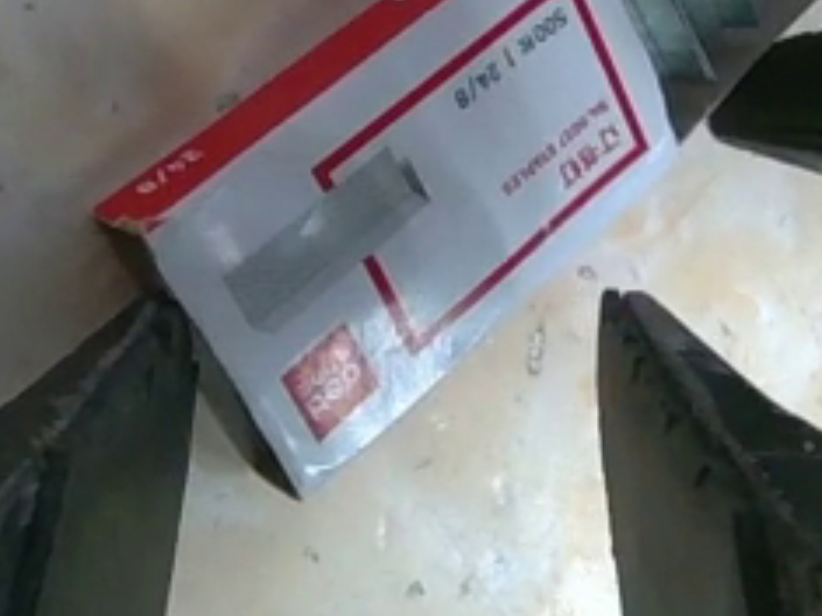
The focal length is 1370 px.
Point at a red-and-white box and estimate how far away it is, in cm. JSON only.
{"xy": [355, 222], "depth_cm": 15.1}
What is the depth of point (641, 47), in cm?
17.2
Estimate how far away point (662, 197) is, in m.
0.195
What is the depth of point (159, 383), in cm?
12.9
